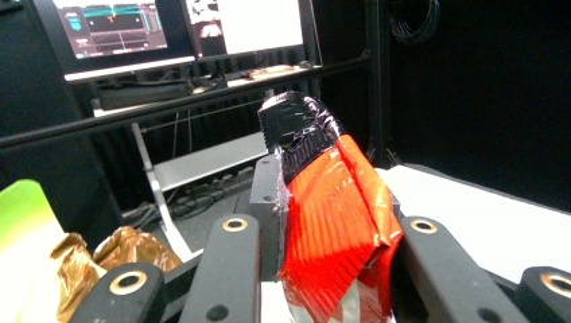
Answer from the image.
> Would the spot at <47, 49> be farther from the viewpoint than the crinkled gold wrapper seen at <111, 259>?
yes
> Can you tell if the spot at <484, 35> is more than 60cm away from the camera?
yes
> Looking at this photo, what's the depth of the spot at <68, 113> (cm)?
Estimated at 104.3cm.
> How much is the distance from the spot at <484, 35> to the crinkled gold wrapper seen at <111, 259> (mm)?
approx 1297mm
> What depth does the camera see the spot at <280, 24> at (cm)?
The spot at <280, 24> sits about 162.0cm away.
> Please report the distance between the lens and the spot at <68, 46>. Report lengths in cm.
Roughly 113.1cm from the viewpoint.
